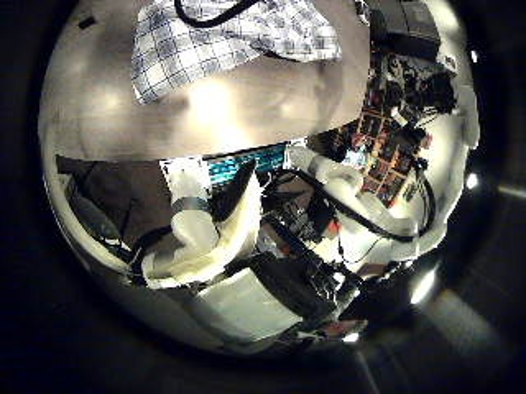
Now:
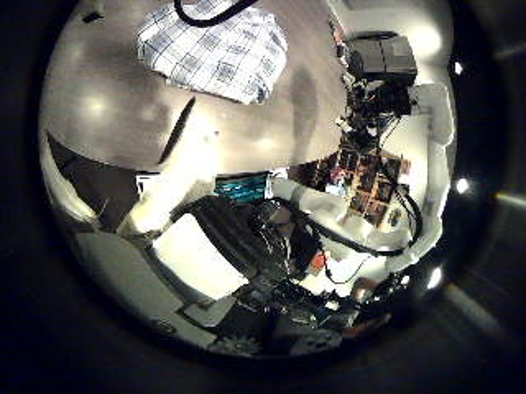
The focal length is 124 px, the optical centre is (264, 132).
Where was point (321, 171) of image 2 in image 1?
[342, 136]
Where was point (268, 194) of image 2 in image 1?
[286, 164]
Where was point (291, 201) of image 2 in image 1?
[309, 172]
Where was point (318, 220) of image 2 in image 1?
[335, 195]
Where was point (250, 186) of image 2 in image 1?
[269, 156]
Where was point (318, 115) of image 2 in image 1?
[340, 81]
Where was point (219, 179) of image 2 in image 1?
[239, 153]
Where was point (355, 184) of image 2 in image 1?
[376, 151]
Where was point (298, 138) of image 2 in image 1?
[320, 107]
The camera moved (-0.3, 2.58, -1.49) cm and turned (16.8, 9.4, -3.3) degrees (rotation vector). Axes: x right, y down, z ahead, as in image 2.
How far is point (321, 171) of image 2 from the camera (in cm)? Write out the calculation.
In image 1: (342, 136)
Lens distortion: too large to triangulate
Depth ≈ 231.7 cm
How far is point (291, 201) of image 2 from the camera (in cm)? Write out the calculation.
In image 1: (309, 172)
Lens distortion: too large to triangulate
Depth ≈ 43.6 cm
